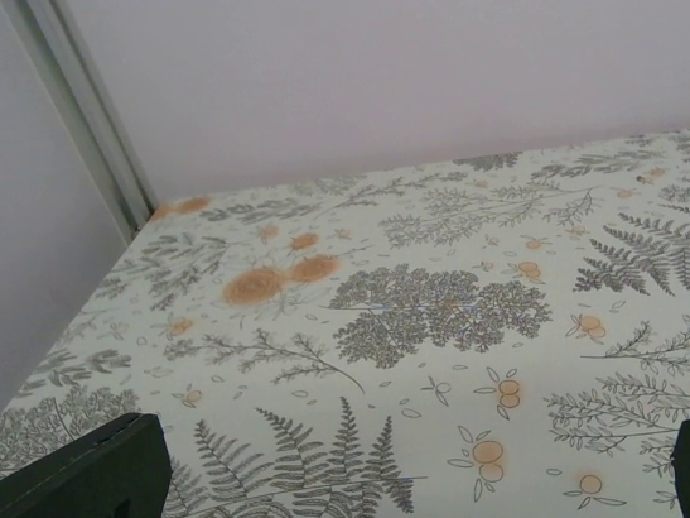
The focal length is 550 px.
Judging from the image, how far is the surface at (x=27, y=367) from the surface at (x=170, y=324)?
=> 12.5 centimeters.
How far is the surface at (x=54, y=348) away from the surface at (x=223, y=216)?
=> 16.1 centimeters.
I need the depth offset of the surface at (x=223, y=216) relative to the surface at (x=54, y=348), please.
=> 10.6 centimeters.
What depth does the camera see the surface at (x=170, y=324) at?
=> 35.6 centimeters.
